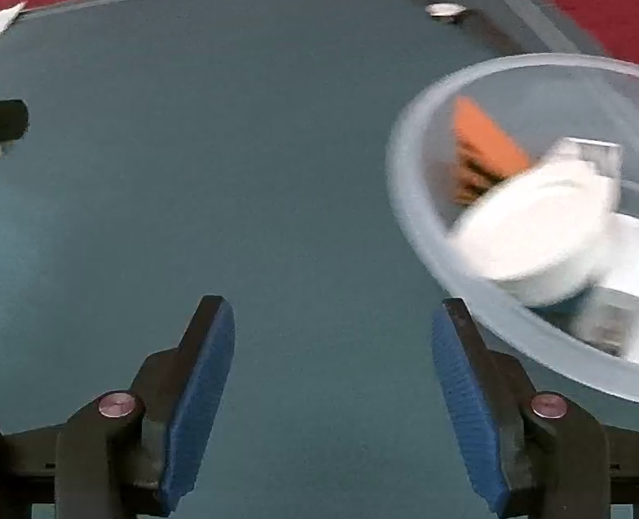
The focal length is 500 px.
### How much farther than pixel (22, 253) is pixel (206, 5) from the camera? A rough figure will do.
Relative to the camera, pixel (206, 5) is deeper than pixel (22, 253) by 233 mm.

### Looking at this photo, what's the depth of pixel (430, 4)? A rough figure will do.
Pixel (430, 4) appears at a camera distance of 398 mm.

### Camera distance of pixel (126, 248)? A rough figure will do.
The picture puts pixel (126, 248) at a depth of 220 mm.

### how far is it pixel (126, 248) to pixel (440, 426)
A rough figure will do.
The vector from pixel (126, 248) to pixel (440, 426) has a length of 154 mm.

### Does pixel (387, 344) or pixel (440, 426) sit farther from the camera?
Comparing how far pixel (387, 344) and pixel (440, 426) are from the camera, the farther is pixel (387, 344).

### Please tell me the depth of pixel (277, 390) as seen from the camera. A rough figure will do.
Pixel (277, 390) sits 169 mm from the camera.

